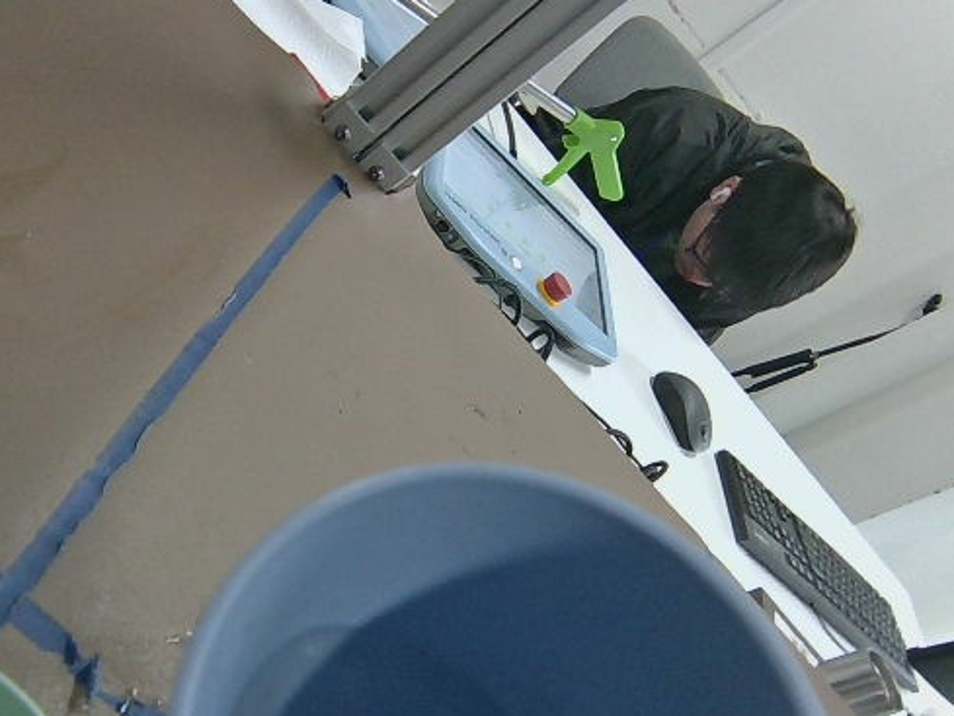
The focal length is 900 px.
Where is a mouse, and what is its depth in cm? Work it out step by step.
Location: (683, 404)
Endpoints: (668, 372), (703, 447)
Apparent span = √((703 - 668)² + (447 - 372)²) = 83 px
Physical span ≈ 9.5 cm
Distance = focal length × physical span / apparent span = 900 × 9.5 / 83 = 103.0 cm
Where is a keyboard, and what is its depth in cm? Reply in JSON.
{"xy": [769, 531], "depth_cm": 107.2}
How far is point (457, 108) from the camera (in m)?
0.534
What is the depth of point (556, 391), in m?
0.630
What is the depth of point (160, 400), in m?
0.358
